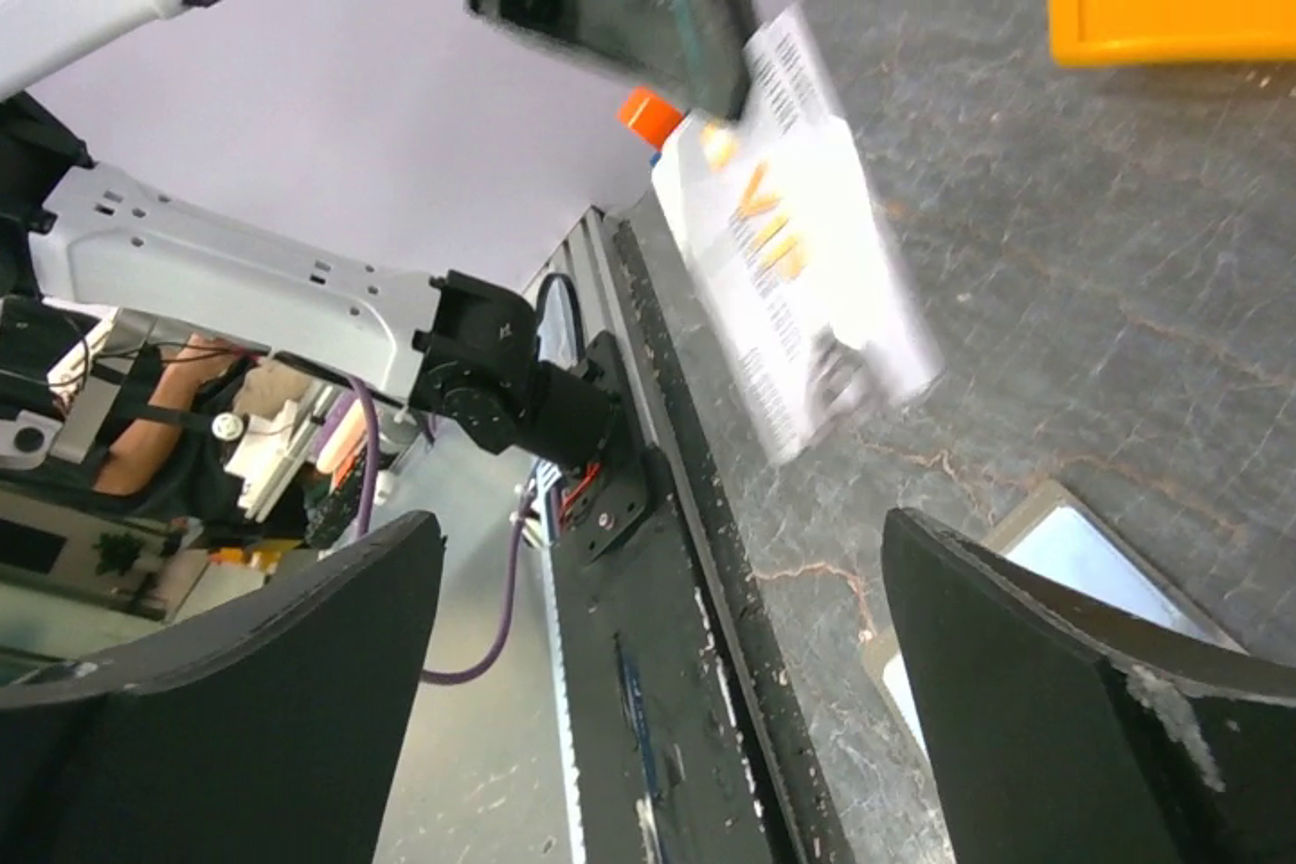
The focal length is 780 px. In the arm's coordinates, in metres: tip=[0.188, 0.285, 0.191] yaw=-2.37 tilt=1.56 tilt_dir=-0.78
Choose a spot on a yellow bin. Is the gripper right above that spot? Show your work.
Yellow bin: at (1219, 35)
Spot straight below the gripper: (1078, 729)
Error right in the image ≈ 0.134 m
Error up in the image ≈ 0.203 m
Image right, in the arm's axes = (cos(yaw), sin(yaw)) = (cos(-2.37), sin(-2.37)) = (-0.717, -0.697)
Image up, in the arm's axes = (-sin(yaw), cos(yaw)) = (0.697, -0.717)
Move = error right × image right + error up × image up = 0.134 × (-0.717, -0.697) + 0.203 × (0.697, -0.717) = (0.045, -0.239) m
Target = tip + move = (0.188, 0.285) + (0.045, -0.239) = (0.233, 0.046) m
Length of the move = √(0.045² + (-0.239)²) = 0.243 m
Lined up (within 0.02 m)? 0.243 ≥ 0.02, so no
